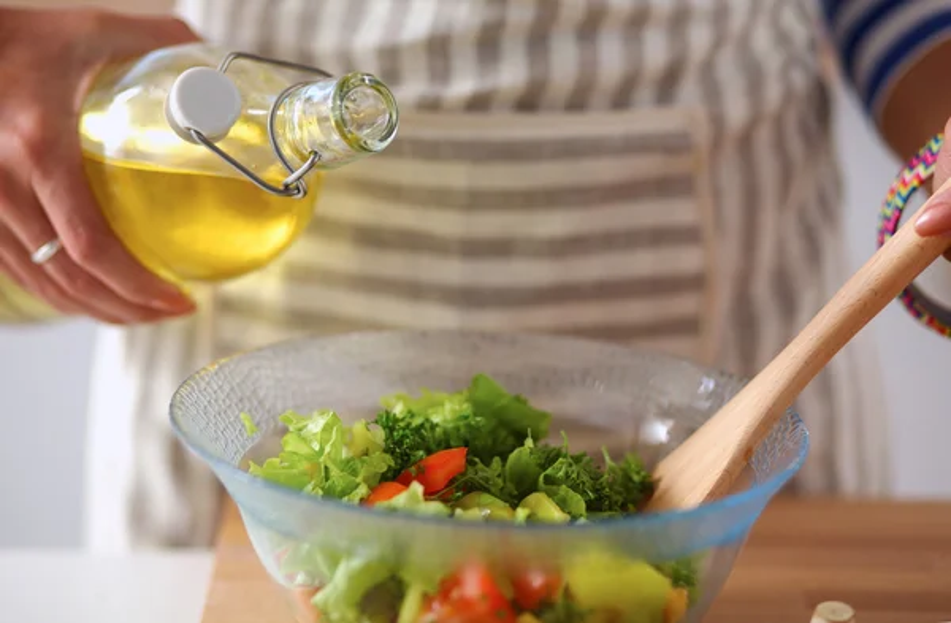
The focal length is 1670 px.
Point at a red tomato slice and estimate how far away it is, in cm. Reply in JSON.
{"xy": [436, 470], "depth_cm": 64.5}
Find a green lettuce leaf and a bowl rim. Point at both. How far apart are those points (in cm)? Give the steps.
Green lettuce leaf: pixel (325, 457), depth ≈ 64.1 cm
Bowl rim: pixel (493, 525), depth ≈ 55.8 cm
Difference in the image plane ≈ 6.6 cm
Depth difference = 64.1 - 55.8 = 8.3 cm
Total distance = sqrt(difference in the image plane^2 + depth difference^2) = sqrt(6.6^2 + 8.3^2) = 10.6 cm
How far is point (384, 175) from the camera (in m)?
0.862
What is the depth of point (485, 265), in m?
0.873
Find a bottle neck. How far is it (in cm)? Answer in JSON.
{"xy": [336, 119], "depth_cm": 62.6}
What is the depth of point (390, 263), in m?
0.874
